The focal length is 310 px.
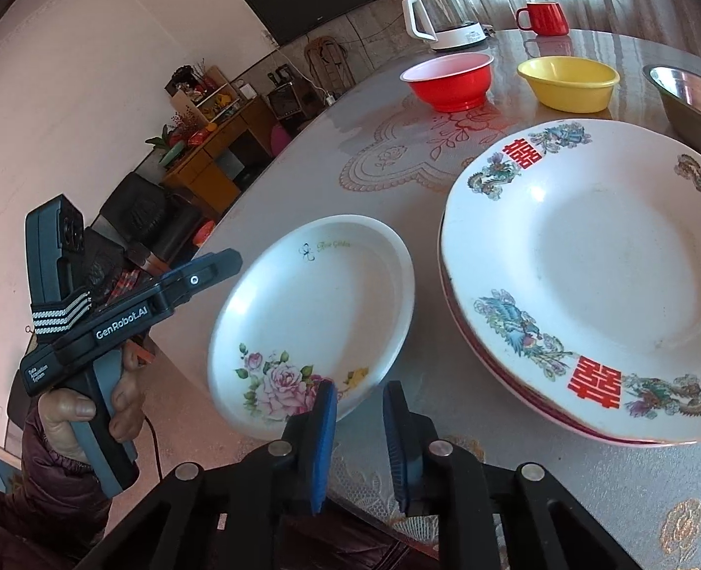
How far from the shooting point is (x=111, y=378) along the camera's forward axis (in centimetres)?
15.4

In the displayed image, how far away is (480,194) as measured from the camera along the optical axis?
0.151 meters

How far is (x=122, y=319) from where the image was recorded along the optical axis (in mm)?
128

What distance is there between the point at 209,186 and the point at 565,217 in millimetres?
2777

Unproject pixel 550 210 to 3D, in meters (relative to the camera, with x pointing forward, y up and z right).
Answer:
(0.151, 0.047, 0.119)

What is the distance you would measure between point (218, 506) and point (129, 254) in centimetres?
264.3

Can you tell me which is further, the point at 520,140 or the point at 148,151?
the point at 148,151

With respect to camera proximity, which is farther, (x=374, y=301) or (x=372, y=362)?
(x=374, y=301)

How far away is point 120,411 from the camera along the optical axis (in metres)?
0.155

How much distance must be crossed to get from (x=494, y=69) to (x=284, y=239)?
419mm

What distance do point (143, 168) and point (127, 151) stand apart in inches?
10.40

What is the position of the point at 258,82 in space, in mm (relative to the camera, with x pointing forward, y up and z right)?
(2370, 1949, -885)

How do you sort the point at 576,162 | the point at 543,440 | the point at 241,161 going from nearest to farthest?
1. the point at 543,440
2. the point at 576,162
3. the point at 241,161

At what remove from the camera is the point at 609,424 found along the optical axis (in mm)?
59

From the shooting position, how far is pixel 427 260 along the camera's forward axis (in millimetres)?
190

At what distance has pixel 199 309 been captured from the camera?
0.991 feet

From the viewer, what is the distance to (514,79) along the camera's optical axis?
29.9 cm

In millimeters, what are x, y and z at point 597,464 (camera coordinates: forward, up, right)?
(79, -72, 103)

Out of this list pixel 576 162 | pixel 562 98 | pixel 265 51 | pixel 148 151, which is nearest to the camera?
pixel 576 162

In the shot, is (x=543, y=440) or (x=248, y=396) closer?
(x=543, y=440)

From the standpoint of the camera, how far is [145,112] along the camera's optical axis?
6.932 feet

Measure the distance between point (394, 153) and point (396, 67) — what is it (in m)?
0.439

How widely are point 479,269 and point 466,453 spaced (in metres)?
0.078
